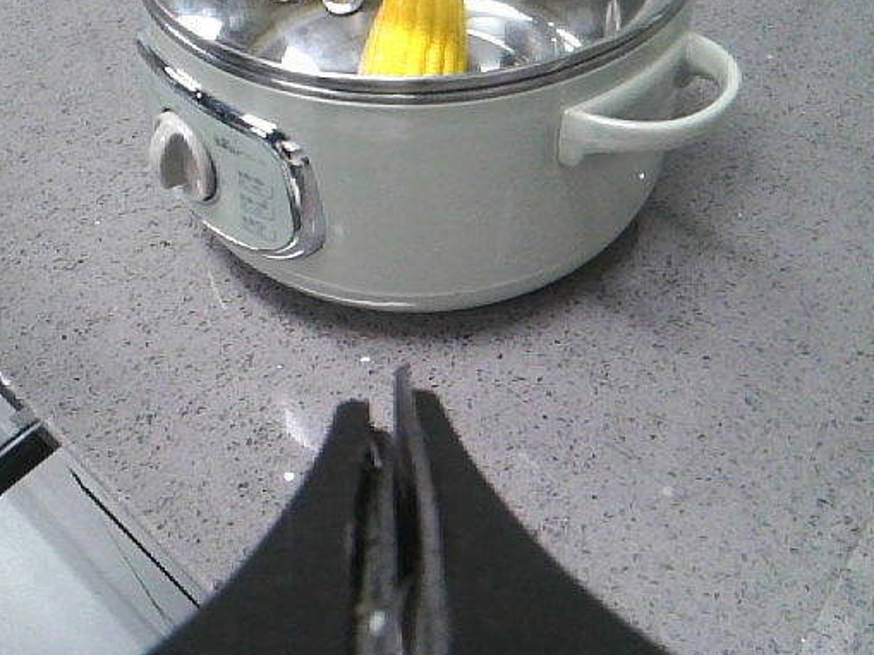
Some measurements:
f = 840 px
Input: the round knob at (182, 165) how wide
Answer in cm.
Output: 3.5 centimetres
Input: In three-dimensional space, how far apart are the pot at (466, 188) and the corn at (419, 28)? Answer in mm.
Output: 115 millimetres
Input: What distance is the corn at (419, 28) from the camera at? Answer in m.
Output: 0.396 metres
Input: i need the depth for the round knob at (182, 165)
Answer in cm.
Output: 35.0 centimetres
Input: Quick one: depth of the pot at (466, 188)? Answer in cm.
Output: 31.4 centimetres
